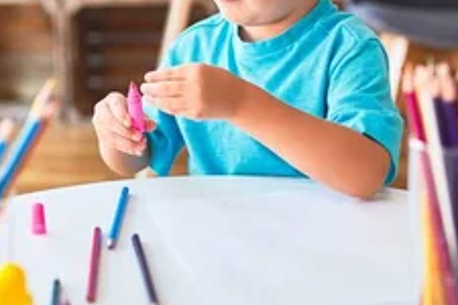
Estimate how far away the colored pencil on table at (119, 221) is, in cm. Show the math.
Edge pixels: (127, 186), (109, 249)
Physical size ≈ 5.2 cm
Size in the image = √((127 - 109)² + (249 - 186)²) = 66 px
Focal length ≈ 1100 px
Distance from the camera = focal length · physical size / size in the image = 1100 · 5.2 / 66 = 86.7 cm
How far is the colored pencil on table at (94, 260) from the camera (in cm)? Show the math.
Edge pixels: (98, 226), (90, 304)
Physical size ≈ 5.6 cm
Size in the image = √((98 - 90)² + (304 - 226)²) = 78 px
Distance from the camera = focal length · physical size / size in the image = 1100 · 5.6 / 78 = 79.0 cm
